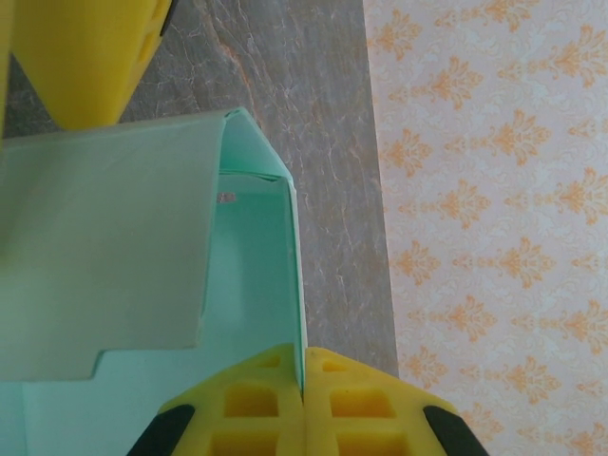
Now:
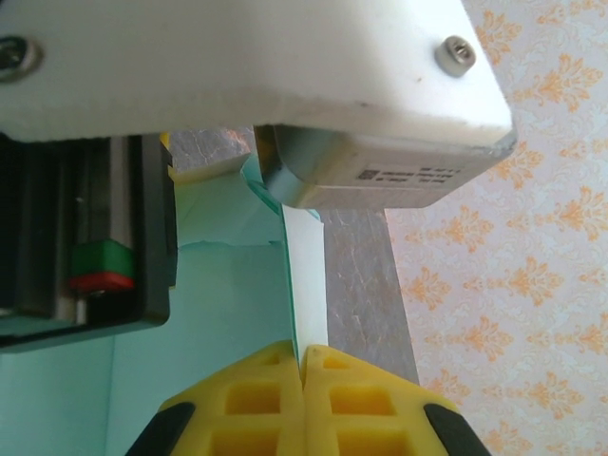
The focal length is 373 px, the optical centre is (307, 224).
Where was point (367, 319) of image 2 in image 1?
[351, 282]
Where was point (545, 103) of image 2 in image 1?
[560, 76]
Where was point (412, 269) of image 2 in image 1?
[402, 241]
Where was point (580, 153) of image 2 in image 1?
[590, 132]
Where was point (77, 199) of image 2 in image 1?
out of view
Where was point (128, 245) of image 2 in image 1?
moved
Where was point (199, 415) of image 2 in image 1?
on the gripper
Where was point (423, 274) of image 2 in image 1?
[413, 247]
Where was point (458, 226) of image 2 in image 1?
[454, 200]
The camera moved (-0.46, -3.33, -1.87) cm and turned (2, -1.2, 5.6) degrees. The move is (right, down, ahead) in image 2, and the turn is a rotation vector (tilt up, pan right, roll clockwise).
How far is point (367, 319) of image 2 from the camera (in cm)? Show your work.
Match in image 1: (351, 282)
Lens distortion: small
With the camera's turn undone = (351, 282) rotated by (-2, 1.2, -5.6) degrees = (365, 291)
Shift in y = 291 - 319 = -28 px
Pixels from centre = 291 - 224 = 67 px
Depth = (focal length * move down - pixels from centre * move ahead) / shift = (373 * (-3.33) - 67 * (-1.87)) / (-28) = (-1242.09 - (-125.29)) / (-28) = -1116.8 / (-28) = 39.9 cm
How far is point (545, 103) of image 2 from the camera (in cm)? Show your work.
Match in image 1: (560, 76)
Lens distortion: small
With the camera's turn undone = (560, 76) rotated by (-2, 1.2, -5.6) degrees = (553, 65)
Shift in y = 65 - 103 = -38 px
Pixels from centre = 65 - 224 = -159 px
Depth = (focal length * move down - pixels from centre * move ahead) / shift = (373 * (-3.33) - (-159) * (-1.87)) / (-38) = (-1242.09 - 297.33) / (-38) = -1539.42 / (-38) = 40.5 cm
